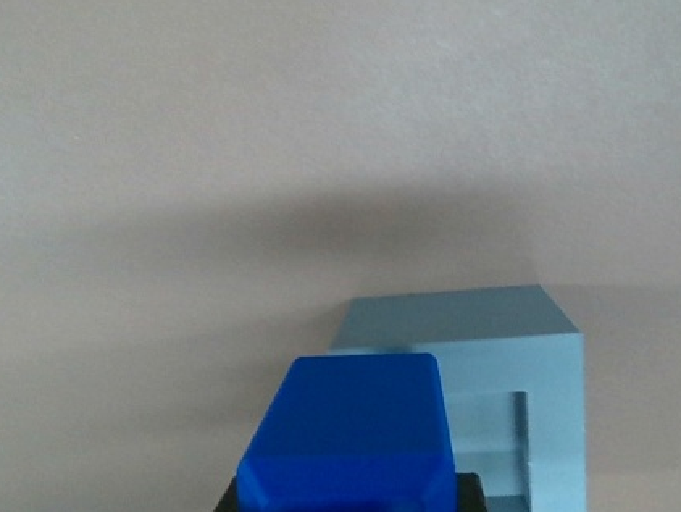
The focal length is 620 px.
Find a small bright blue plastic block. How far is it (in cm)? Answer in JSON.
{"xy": [347, 475], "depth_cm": 12.7}
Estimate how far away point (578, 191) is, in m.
0.288
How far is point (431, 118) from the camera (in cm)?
28.3
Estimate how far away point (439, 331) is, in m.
0.236
